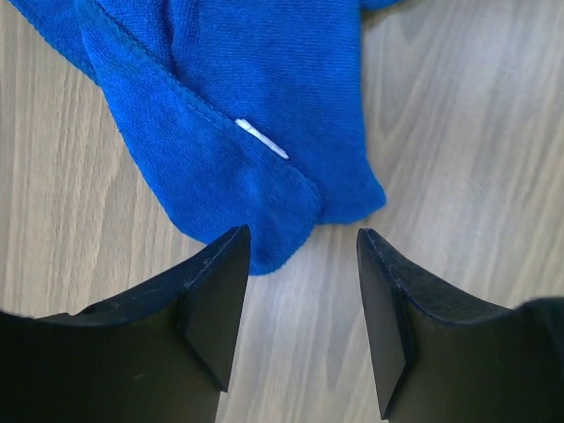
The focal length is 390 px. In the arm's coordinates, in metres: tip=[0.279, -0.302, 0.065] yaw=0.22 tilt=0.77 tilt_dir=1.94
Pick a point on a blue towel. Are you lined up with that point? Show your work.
Blue towel: pixel (221, 56)
Spot straight below the gripper: (312, 222)
Offset right in the picture ≈ -0.032 m
Offset up in the picture ≈ 0.069 m
Picture right, in the arm's axes = (cos(yaw), sin(yaw)) = (cos(0.22), sin(0.22)) = (0.976, 0.218)
Picture up, in the arm's axes = (-sin(yaw), cos(yaw)) = (-0.218, 0.976)
Move = offset right × picture right + offset up × picture up = -0.032 × (0.976, 0.218) + 0.069 × (-0.218, 0.976) = (-0.046, 0.060) m
Target = tip + move = (0.279, -0.302) + (-0.046, 0.060) = (0.233, -0.242) m
Length of the move = √((-0.046)² + 0.060²) = 0.076 m
Lined up (within 0.02 m)? 0.076 ≥ 0.02, so no
